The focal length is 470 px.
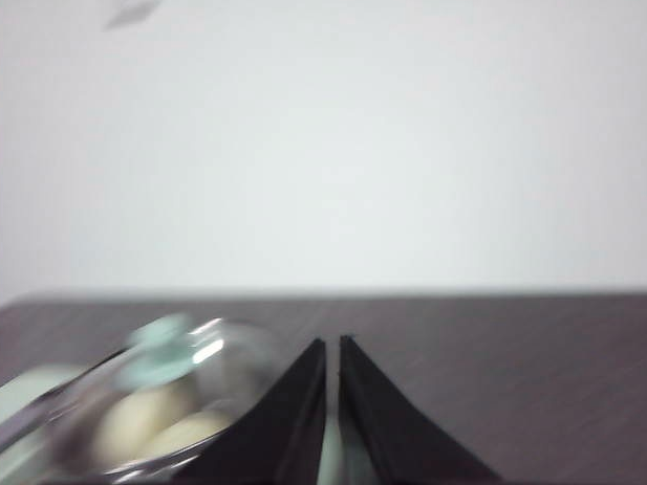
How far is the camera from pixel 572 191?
2.126 feet

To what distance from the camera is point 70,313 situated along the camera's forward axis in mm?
897

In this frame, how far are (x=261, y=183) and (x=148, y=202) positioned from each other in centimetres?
22.0

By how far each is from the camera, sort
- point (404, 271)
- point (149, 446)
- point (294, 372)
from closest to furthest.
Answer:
point (294, 372) < point (149, 446) < point (404, 271)

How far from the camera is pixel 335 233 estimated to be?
0.768 m

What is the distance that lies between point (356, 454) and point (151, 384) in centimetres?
24.3

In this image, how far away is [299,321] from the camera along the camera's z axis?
73.0 centimetres

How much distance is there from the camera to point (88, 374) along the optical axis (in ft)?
1.152

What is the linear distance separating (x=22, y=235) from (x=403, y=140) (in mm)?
760

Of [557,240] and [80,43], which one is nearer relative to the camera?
[557,240]

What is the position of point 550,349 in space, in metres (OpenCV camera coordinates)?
(0.268, 0.127, 0.559)

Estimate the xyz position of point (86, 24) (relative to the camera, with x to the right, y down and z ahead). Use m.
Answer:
(-0.379, -0.349, 0.763)

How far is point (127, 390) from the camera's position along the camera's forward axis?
1.156 ft

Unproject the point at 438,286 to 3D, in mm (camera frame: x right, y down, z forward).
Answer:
(182, 69, 742)

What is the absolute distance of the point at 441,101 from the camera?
663mm

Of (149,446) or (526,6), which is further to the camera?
(526,6)

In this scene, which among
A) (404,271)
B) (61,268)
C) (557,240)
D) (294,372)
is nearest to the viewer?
(294,372)

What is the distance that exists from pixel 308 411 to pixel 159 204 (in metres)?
0.808

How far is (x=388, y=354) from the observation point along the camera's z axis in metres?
0.599

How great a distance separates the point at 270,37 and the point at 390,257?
37.9cm

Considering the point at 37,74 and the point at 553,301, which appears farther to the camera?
the point at 37,74

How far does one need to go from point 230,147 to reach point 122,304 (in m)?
0.380

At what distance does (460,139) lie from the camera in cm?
67.1
